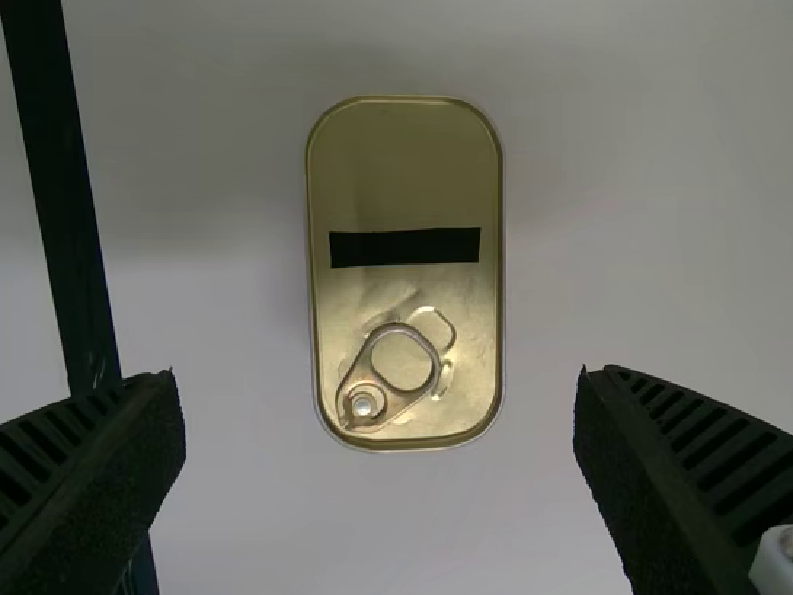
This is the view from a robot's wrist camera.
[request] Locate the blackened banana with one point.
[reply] This image doesn't seem to have a blackened banana in it.
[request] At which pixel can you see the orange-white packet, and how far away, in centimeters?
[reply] I don't see the orange-white packet anywhere in the frame.
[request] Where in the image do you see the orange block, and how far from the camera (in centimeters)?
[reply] This photo doesn't show any orange block.
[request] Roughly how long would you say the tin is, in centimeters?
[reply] Probably 10.1cm.
